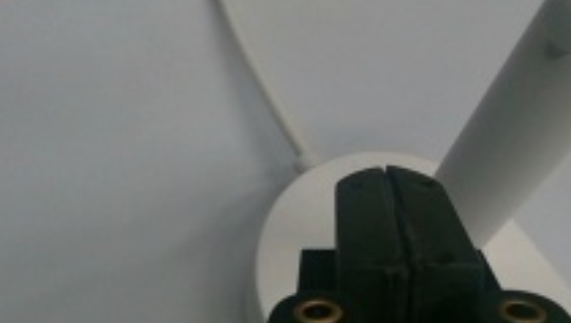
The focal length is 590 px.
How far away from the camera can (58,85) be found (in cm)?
24.7

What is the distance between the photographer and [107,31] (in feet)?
0.88

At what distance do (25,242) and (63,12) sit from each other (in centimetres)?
11.4

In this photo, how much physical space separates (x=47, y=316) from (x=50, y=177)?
0.05 meters

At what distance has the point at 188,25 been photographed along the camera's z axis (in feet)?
0.92

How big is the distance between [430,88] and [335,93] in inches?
1.94

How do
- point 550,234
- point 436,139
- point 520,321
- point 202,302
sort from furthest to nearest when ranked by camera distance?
point 436,139 → point 550,234 → point 202,302 → point 520,321

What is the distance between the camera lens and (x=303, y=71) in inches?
10.90

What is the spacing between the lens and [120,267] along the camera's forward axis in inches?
8.17

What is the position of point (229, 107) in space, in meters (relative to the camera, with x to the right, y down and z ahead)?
(-0.023, -0.023, 0.256)

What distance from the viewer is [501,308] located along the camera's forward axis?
70 mm

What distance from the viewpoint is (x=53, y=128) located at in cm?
23.5

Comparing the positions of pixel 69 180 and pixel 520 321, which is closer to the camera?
pixel 520 321

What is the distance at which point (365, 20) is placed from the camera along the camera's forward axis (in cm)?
30.5

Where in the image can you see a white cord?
[237,28]

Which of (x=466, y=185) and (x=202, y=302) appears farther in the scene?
(x=202, y=302)

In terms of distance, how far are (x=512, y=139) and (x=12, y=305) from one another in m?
0.16

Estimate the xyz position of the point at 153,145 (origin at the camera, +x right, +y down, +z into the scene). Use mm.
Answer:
(-52, -6, 238)
